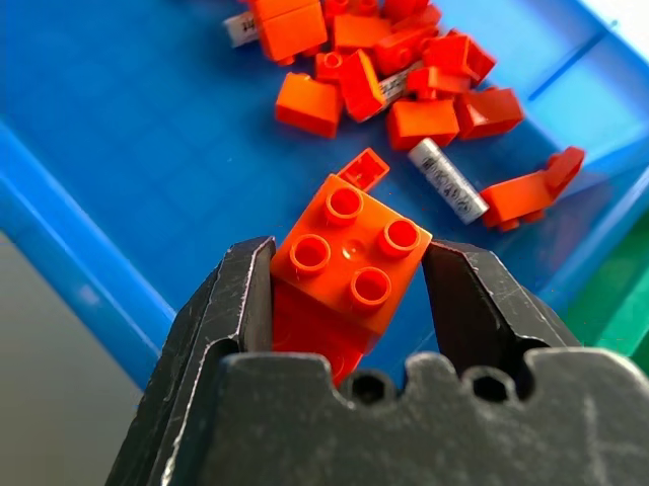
Since the small orange block at pixel <363, 96> won't move, the blue bin at pixel <149, 159> must go to the right in the image to meet it.
Along the image's vertical axis, the small orange block at pixel <363, 96> is displaced from the battery in this direction: up.
Which way the blue bin at pixel <149, 159> moves to reach the battery, left or right in the image: right.
